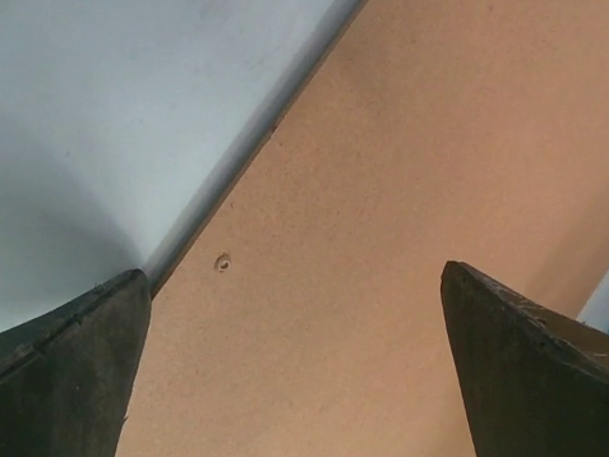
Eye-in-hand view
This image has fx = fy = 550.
Operator: what's the gap in depth from the point at [121, 46] to the point at [161, 411]
Tell me briefly.
Robot: Something like 0.057 m.
Operator: Based on this photo, what's the distance between the point at [161, 411] and the point at [384, 253]? Tell me briefly.
Robot: Just about 0.098 m.
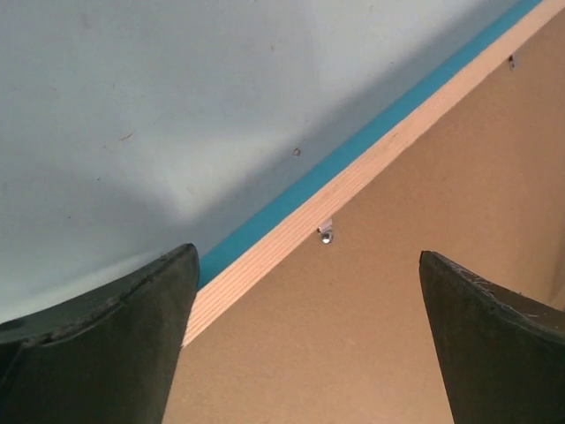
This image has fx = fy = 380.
Operator: what's the gap in depth from the point at [512, 315] to the point at [199, 233]
Tell me briefly.
Robot: Something like 0.082 m.
Operator: Based on this photo, what's the distance between the point at [144, 280] and the point at [249, 88]? Tell me briefly.
Robot: Just about 0.088 m.
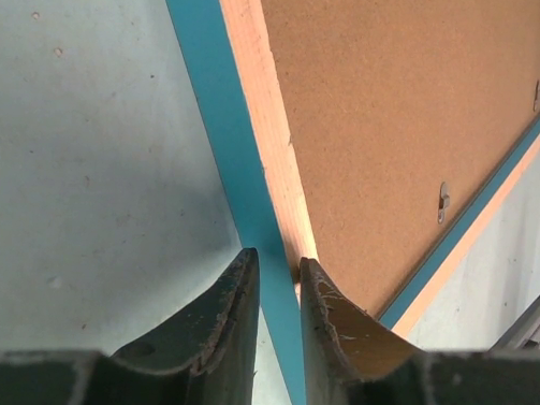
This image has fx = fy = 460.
Operator: Based on this photo, what's the distance between the point at [86, 172] and the point at [68, 106]? Tell me briefly.
Robot: Just about 0.016 m.
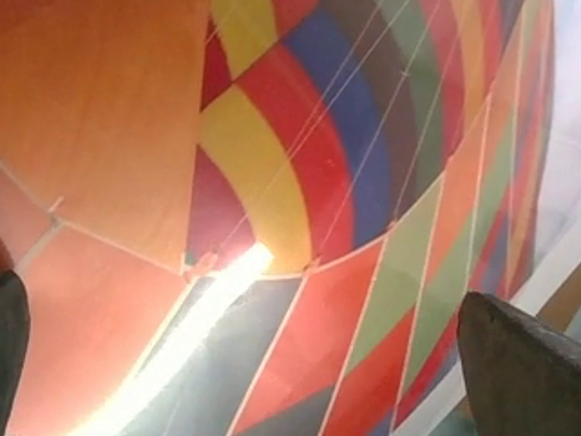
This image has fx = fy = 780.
Operator: Based on this photo, what's the distance between the point at [500, 85] and the point at [290, 223]? Tell me briefly.
Robot: Just about 0.075 m.
